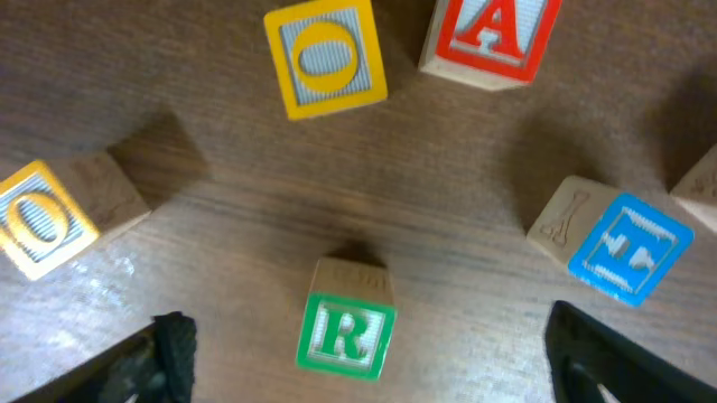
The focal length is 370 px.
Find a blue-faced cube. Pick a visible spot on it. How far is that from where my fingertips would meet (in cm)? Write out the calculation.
Where the fingertips would meet: at (355, 330), depth ≈ 9.5 cm
Blue-faced cube: at (622, 246), depth ≈ 11.5 cm
Forward = object depth - fingertip depth = 11.5 - 9.5 = 2.0 cm
Right of the fingertips ≈ 8.5 cm
Down from the fingertips ≈ -1.9 cm
Straight-line distance = sqrt(forward^2 + right^2 + down^2) = sqrt(2.0^2 + 8.5^2 + (-1.9)^2) = 8.9 cm
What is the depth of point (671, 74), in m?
0.13
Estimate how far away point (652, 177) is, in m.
0.14
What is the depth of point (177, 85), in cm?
13.5
